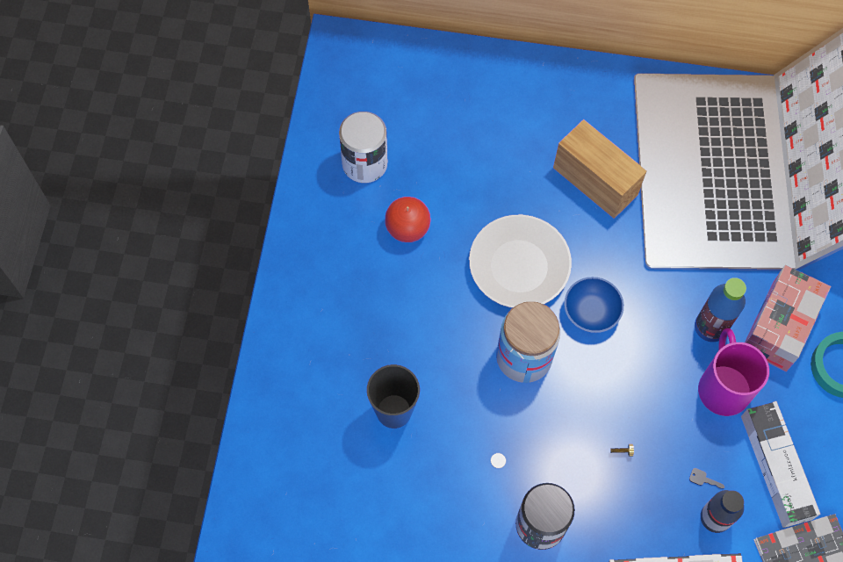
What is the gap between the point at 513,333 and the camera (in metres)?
1.816

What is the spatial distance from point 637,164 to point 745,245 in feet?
0.718

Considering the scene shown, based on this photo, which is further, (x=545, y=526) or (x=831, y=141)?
(x=831, y=141)

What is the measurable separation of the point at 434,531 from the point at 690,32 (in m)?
0.920

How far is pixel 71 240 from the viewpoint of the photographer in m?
2.743

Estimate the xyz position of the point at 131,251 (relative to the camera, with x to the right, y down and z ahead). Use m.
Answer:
(-0.628, -0.064, 2.734)

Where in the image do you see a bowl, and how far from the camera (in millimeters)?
(594, 305), 1972 millimeters

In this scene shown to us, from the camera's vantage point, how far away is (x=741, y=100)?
2106 millimetres

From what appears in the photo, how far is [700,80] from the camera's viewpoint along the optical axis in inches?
83.51

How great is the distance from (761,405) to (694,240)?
0.292 m

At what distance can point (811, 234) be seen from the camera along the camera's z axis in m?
1.971

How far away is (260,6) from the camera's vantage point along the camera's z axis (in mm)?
2980

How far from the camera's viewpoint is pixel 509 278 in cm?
198.7

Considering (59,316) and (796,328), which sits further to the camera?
(59,316)

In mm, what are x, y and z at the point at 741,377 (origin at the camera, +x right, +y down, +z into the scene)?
(488, 147, 1929)

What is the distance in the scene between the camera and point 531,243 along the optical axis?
201.1 cm

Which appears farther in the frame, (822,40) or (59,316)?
(59,316)

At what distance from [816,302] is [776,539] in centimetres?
36.0
